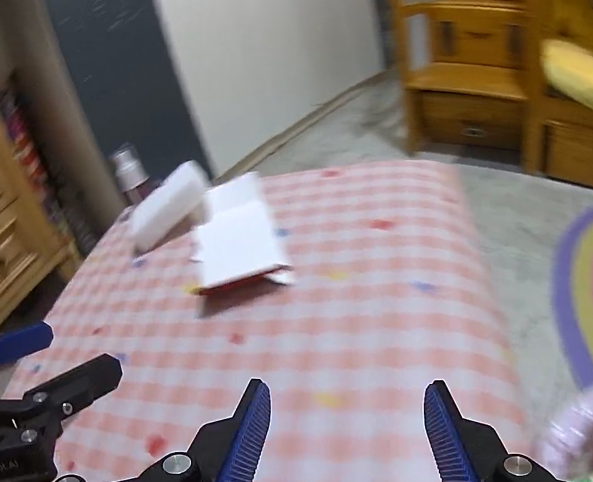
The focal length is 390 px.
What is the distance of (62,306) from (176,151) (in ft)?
3.230

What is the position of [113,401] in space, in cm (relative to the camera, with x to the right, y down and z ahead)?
(-14.6, 11.6, 25.5)

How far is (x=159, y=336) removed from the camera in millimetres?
300

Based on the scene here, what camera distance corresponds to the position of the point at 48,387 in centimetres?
13.0

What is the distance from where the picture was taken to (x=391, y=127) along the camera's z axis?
1.649 metres

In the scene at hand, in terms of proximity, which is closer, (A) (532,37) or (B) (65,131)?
(A) (532,37)

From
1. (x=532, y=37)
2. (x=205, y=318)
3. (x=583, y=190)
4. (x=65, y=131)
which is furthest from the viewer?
(x=65, y=131)

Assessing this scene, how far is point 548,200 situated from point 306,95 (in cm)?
123.1

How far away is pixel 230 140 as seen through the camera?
149.0 centimetres

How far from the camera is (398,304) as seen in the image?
0.262 metres

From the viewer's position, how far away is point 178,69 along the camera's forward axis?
1215mm

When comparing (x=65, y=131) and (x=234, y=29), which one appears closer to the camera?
(x=65, y=131)

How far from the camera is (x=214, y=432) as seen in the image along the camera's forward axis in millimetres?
87

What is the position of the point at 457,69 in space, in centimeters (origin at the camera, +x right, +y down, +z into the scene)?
(58.8, -68.4, 129.2)

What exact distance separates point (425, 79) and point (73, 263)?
1413 mm

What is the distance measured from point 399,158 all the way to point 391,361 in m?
1.261

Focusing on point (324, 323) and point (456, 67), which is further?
point (456, 67)

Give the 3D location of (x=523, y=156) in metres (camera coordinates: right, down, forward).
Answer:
(0.736, -0.307, 1.100)

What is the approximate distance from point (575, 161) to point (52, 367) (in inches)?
53.25

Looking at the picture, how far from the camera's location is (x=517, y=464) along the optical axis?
0.205 ft

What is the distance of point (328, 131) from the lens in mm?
1783

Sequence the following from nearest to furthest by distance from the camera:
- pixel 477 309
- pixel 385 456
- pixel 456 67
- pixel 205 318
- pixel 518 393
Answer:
pixel 385 456 < pixel 518 393 < pixel 477 309 < pixel 205 318 < pixel 456 67

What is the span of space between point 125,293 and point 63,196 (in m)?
1.219
